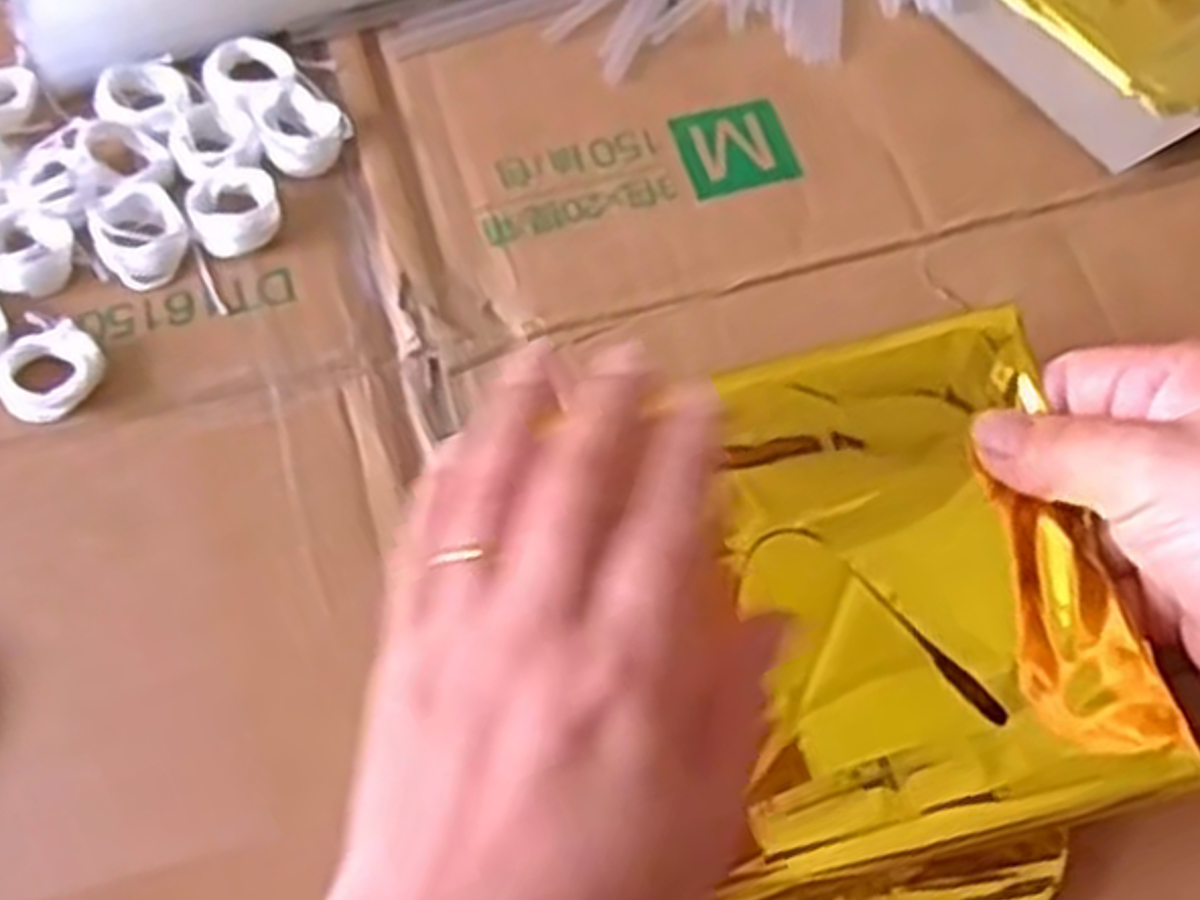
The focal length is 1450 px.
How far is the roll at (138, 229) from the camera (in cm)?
42.5
